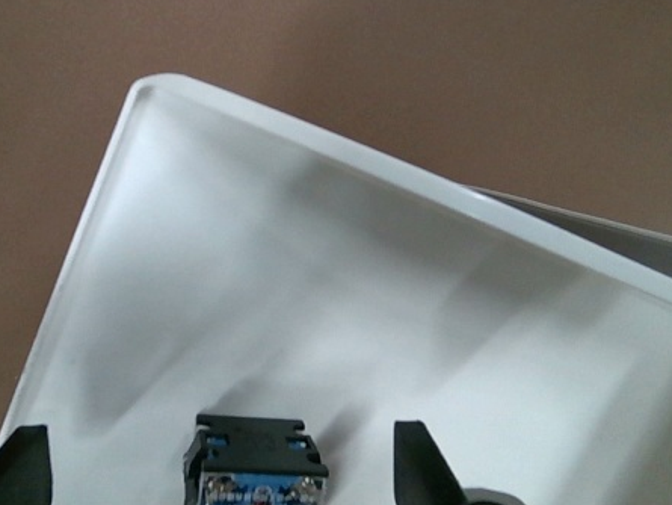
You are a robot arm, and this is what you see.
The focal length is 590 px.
Operator: Straight-line distance, gripper fingertips to the drawer at 274,248?
A. 11 centimeters B. 5 centimeters
Robot: B
Operator: in gripper-cam coordinates, is the button at 254,498 an up move or a down move?
A. down B. up
Robot: A
